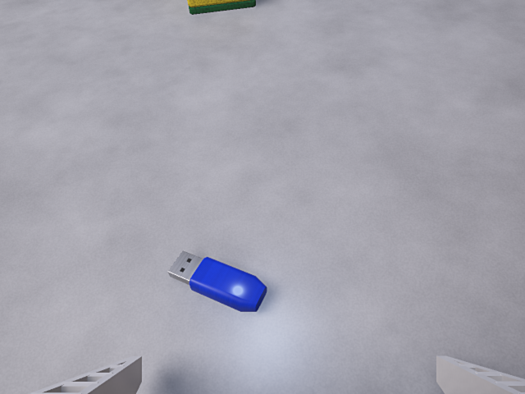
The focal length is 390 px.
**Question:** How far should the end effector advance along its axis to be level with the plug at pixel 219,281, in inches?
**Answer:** 0.9 inches

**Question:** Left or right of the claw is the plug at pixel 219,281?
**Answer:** left

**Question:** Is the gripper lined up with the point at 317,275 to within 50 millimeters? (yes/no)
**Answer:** yes

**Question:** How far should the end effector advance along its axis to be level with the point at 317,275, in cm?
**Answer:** 3.2 centimeters

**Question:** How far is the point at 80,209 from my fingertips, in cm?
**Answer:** 13.5 centimeters

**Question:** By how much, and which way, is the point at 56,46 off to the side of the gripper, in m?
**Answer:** 0.184 meters left

